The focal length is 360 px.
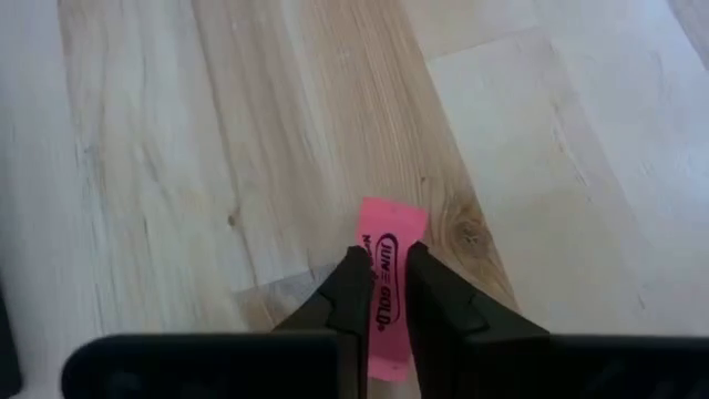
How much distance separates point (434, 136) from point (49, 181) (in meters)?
0.109

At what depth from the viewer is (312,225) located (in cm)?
9.6

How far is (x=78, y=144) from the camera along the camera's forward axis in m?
0.101

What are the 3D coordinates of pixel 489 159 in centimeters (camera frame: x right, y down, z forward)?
(3.5, -1.2, 9.6)

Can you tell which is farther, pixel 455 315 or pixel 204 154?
pixel 204 154

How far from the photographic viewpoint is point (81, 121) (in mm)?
102

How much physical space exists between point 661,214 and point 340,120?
0.087m

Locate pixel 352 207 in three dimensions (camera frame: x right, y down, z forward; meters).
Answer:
(-0.001, 0.001, 0.096)

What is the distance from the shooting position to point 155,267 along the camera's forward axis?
9.6 cm

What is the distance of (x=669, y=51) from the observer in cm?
9.7

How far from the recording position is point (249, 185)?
9.8cm

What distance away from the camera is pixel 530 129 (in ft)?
0.316

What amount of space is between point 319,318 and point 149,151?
0.238ft

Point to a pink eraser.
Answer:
[387,261]

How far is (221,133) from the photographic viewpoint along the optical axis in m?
0.100

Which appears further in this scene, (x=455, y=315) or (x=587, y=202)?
(x=587, y=202)

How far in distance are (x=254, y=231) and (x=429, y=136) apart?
0.176ft
